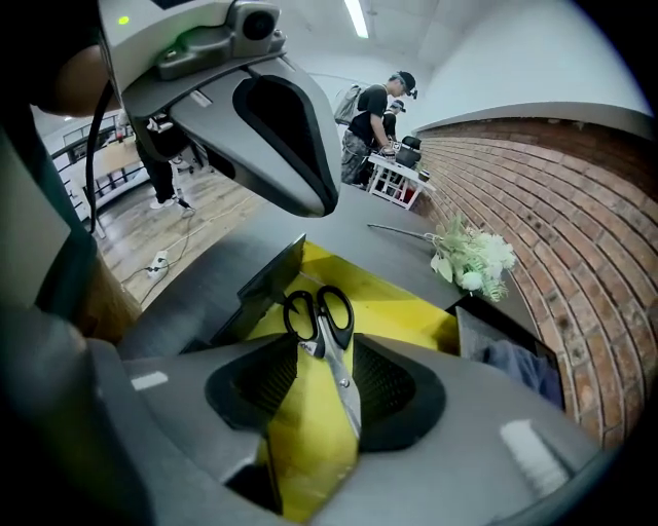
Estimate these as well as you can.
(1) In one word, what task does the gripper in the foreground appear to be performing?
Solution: Grasping
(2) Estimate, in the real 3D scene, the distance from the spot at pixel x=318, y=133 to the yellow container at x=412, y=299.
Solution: 6 inches.
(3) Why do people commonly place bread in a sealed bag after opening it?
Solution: People commonly do so to prevent the bread from drying out and becoming stale.
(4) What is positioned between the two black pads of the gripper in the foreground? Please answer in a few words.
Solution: A pair of scissors
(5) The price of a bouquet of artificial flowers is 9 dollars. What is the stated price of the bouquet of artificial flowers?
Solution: The stated price of the bouquet is 9 dollars.
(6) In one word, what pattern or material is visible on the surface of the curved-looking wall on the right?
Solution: Brick
